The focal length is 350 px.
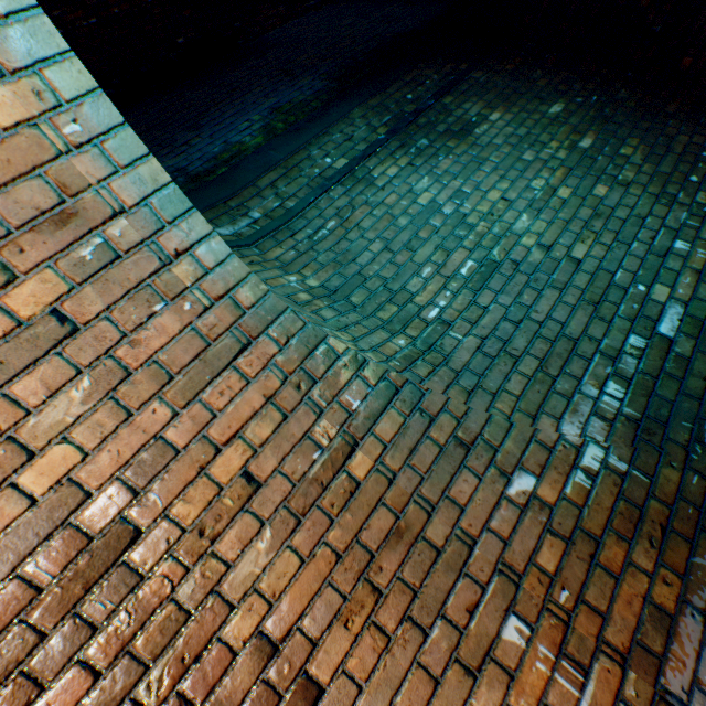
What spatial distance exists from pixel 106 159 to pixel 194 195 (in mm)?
1647

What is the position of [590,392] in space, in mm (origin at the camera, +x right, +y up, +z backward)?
(1111, -183, -1649)

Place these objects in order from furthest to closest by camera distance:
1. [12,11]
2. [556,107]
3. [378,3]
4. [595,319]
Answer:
[378,3]
[556,107]
[595,319]
[12,11]

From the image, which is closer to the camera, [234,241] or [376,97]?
[234,241]

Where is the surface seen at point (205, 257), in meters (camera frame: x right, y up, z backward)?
(-0.51, 0.33, -1.21)

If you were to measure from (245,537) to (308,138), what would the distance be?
2935 millimetres

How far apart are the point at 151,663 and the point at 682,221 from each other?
133 inches

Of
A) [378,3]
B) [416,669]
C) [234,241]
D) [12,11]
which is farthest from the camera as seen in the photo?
[378,3]

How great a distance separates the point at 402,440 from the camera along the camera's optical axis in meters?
1.40

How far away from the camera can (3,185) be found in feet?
3.01

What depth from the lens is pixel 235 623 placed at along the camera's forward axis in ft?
3.61

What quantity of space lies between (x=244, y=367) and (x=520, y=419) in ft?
3.83

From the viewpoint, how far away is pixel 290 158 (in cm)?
280

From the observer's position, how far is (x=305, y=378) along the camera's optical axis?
134 cm

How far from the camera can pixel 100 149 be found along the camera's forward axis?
1.03 m

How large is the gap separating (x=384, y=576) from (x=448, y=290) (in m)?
1.45

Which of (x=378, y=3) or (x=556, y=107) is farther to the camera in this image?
(x=378, y=3)

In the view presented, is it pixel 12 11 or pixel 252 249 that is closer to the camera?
pixel 12 11

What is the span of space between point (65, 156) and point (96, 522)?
1.04 meters

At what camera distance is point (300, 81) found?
3479 mm

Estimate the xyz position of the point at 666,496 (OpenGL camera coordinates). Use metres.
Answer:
(1.24, -0.57, -1.40)

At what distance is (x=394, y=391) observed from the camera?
145cm

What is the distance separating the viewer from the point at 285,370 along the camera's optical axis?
1318 millimetres
